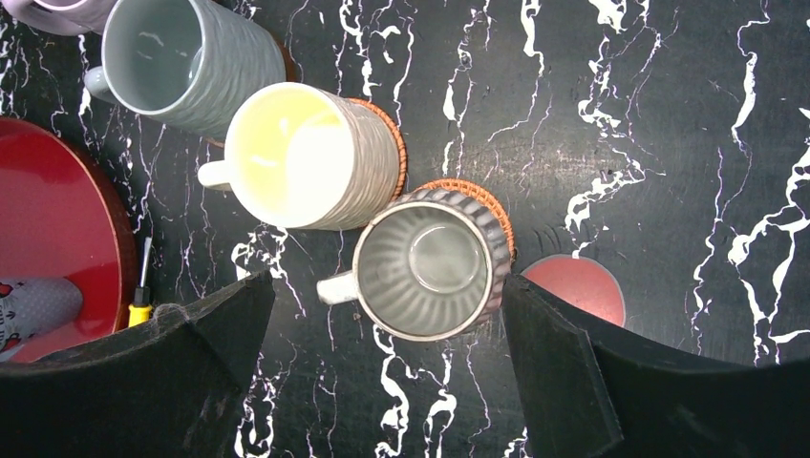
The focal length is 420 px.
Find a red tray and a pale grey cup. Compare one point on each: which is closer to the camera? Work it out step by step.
Red tray: pixel (66, 231), depth ~ 42.4 cm
Pale grey cup: pixel (431, 262), depth ~ 31.9 cm
Depths: 31.9 < 42.4
Closer: pale grey cup
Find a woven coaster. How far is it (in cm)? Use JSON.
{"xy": [403, 155], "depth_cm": 32.7}
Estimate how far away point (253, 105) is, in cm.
26.3
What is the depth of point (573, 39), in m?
0.30
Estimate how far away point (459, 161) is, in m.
0.32
